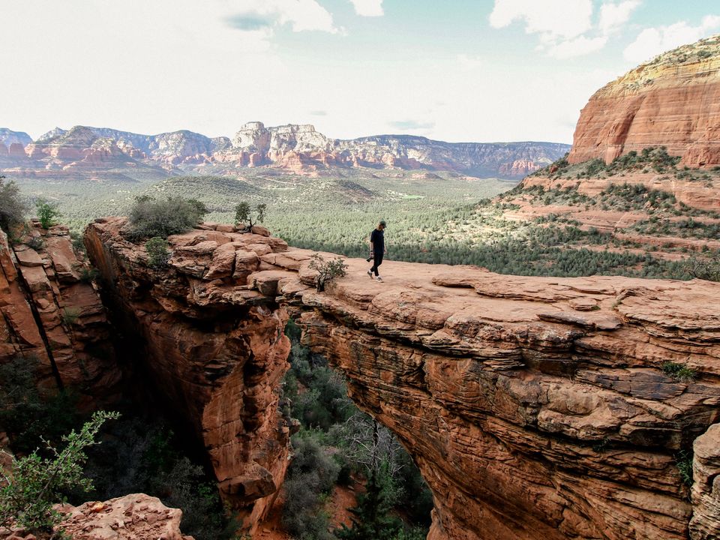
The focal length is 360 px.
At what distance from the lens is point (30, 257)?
13539 millimetres

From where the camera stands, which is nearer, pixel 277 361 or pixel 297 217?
pixel 277 361

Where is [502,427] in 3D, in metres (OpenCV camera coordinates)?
(2.54, 2.81, 6.49)

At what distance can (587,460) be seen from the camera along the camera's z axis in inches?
221

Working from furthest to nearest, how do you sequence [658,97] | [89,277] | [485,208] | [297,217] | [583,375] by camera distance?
1. [297,217]
2. [485,208]
3. [658,97]
4. [89,277]
5. [583,375]

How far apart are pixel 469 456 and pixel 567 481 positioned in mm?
1657

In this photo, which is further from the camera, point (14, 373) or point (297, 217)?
point (297, 217)

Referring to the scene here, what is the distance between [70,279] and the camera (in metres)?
14.5

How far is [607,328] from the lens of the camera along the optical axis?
234 inches

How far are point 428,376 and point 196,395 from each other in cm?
1028

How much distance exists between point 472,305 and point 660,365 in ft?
10.2

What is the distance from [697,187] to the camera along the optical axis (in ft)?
107

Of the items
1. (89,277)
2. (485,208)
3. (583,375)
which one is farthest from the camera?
(485,208)

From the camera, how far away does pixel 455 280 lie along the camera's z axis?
905 centimetres

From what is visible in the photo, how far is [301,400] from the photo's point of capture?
953 inches

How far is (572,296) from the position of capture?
731 centimetres

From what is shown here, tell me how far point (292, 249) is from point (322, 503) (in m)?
12.4

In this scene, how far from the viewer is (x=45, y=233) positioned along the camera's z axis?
15.6m

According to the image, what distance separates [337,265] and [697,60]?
168ft

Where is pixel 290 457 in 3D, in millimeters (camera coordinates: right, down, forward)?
(-3434, 9263, 17953)

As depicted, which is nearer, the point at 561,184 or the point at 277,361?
the point at 277,361

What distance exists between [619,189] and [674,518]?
1670 inches

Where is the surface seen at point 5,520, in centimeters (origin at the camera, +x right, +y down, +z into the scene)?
(-559, 395, 572)
